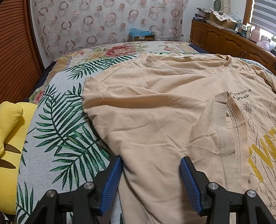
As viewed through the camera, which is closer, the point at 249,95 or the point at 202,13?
the point at 249,95

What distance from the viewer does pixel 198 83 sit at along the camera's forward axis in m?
0.210

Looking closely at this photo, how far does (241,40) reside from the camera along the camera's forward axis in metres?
1.033

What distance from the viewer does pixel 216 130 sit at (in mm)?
136

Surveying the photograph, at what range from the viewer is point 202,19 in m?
1.556

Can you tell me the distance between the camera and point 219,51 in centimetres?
143.7

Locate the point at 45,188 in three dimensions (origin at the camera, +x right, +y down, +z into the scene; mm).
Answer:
(-101, 76, 102)

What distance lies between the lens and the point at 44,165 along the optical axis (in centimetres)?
12.1

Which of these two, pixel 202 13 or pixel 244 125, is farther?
pixel 202 13

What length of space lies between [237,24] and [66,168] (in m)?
2.186

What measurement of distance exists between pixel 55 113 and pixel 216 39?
1.960 m

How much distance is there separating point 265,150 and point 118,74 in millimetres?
256

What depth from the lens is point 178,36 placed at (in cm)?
192.2

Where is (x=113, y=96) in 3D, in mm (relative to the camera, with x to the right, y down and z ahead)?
(-30, -19, 162)

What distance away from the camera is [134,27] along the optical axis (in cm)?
173.0

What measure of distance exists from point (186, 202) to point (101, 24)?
2.072m

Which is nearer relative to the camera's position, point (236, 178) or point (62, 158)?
point (236, 178)
